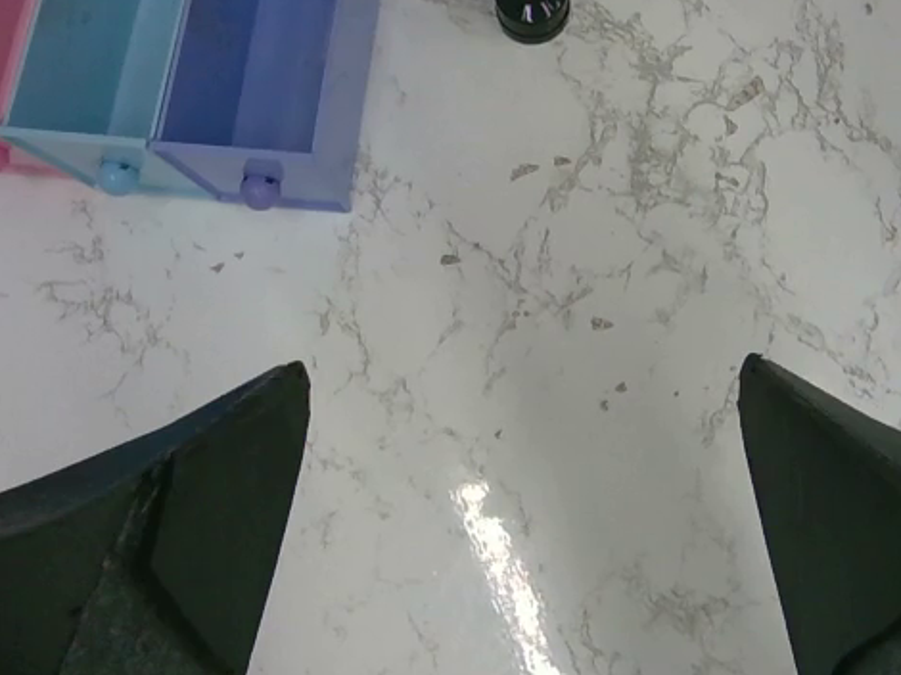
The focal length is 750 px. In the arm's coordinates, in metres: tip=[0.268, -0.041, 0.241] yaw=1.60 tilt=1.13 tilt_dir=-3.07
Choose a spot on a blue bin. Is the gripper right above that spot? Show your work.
Blue bin: at (263, 108)
Where the gripper would land: (568, 436)
Error right in the picture ≈ -0.166 m
Error up in the picture ≈ 0.180 m
Picture right, in the arm's axes = (cos(yaw), sin(yaw)) = (cos(1.60), sin(1.60)) = (-0.029, 1.000)
Picture up, in the arm's axes = (-sin(yaw), cos(yaw)) = (-1.000, -0.029)
Move = error right * picture right + error up * picture up = -0.166 * (-0.029, 1.000) + 0.180 * (-1.000, -0.029) = (-0.175, -0.171) m
Target = tip + move = (0.268, -0.041) + (-0.175, -0.171) = (0.093, -0.212) m
Distance to move = sqrt((-0.175)^2 + (-0.171)^2) = 0.245 m
Lined up (within 0.02 m)? 0.245 >= 0.02, so no
